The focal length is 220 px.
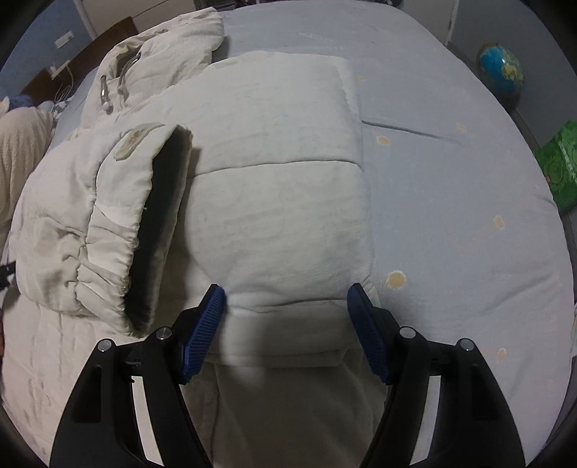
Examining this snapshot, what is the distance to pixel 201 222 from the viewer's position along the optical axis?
0.11m

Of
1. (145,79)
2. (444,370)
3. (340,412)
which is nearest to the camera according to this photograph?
(444,370)

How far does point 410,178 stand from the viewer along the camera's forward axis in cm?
14.1

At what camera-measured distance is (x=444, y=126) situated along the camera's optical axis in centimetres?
16.2

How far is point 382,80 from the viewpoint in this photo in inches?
7.68

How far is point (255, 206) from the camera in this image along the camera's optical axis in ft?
0.35

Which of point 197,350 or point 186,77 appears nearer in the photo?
point 197,350

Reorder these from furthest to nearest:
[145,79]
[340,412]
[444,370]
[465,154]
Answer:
[145,79] → [465,154] → [340,412] → [444,370]

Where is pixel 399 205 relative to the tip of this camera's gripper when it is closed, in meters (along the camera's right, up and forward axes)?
(0.071, 0.055, 0.004)

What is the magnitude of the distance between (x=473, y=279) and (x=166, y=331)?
17.4cm

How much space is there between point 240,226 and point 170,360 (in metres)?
0.07

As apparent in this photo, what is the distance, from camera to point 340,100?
12.6 cm

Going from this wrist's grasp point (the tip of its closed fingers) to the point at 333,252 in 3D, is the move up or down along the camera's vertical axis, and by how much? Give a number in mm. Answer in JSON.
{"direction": "up", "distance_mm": 28}

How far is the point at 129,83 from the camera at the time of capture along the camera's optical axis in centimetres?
17.5

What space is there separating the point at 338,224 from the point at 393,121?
134mm

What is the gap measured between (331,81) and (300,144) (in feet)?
0.22

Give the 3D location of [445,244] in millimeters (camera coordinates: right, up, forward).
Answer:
(102, -7, 120)

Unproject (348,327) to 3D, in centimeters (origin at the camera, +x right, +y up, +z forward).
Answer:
(2.8, -4.4, 9.6)

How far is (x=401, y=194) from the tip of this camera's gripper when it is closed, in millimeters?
98

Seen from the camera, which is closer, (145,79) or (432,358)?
(432,358)

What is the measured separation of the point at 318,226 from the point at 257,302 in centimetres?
4.7

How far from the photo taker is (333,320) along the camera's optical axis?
0.10 metres

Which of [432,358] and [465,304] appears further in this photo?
[465,304]

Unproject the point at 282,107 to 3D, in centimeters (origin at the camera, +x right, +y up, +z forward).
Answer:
(-0.5, 8.0, 12.5)

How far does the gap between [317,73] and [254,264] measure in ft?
0.47

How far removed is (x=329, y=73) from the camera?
13.7cm

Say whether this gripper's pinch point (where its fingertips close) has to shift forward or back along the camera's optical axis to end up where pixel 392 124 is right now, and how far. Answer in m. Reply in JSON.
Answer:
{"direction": "forward", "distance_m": 0.035}
